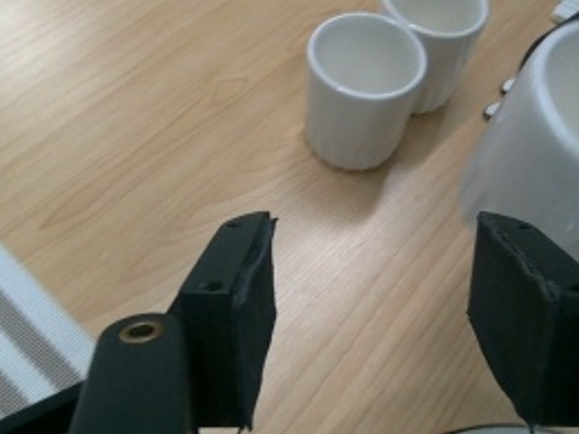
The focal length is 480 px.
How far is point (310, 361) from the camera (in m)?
0.24
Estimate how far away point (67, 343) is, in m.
0.23
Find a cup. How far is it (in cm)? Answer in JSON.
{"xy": [364, 50], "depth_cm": 27.6}
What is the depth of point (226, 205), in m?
0.28
